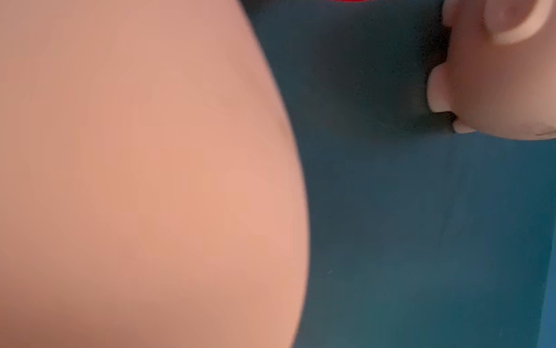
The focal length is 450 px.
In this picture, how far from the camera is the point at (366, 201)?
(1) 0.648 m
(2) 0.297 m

2

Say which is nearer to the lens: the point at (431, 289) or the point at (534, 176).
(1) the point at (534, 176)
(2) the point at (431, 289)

2

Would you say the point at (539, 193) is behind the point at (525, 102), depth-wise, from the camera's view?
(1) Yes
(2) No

1

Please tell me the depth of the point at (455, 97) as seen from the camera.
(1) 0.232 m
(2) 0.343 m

2

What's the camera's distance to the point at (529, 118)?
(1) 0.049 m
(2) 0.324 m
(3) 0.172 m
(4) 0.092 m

2

